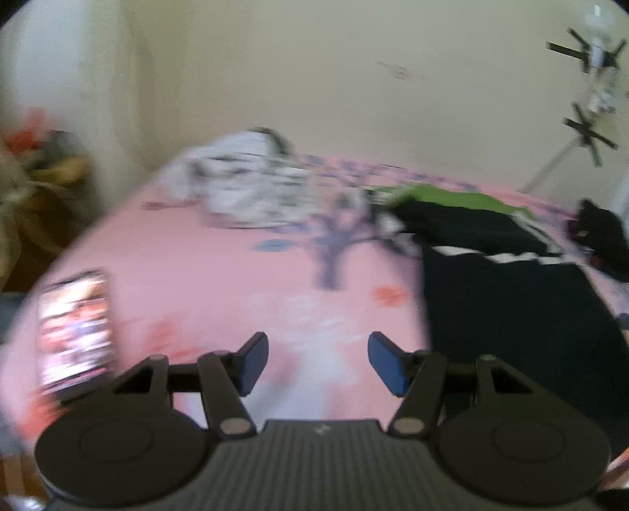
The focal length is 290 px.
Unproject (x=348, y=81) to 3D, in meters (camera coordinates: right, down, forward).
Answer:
(0.057, -0.371, 0.498)

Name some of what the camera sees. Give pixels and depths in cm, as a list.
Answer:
- phone [74,326]: 19.0 cm
- cream wall [314,79]: 50.0 cm
- dark navy garment [511,307]: 27.0 cm
- bed [205,267]: 28.7 cm

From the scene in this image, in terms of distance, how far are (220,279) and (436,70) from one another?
561 millimetres

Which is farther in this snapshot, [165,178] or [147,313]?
[165,178]

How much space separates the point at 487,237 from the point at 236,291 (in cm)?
33.0

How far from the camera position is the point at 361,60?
0.466 metres

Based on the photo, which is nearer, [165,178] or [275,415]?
[275,415]

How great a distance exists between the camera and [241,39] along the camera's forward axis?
17.39 inches

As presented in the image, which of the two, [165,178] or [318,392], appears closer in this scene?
[318,392]

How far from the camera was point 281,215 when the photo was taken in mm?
375

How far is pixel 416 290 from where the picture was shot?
0.295m

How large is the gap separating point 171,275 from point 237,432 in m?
0.256

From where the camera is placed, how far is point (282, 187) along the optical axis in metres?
0.381

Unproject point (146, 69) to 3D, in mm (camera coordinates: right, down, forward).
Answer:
(-401, -455, 463)

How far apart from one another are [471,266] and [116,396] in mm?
337

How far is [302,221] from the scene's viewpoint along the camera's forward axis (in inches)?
14.91

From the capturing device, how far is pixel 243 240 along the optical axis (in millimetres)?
332

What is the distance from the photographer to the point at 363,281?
0.301m
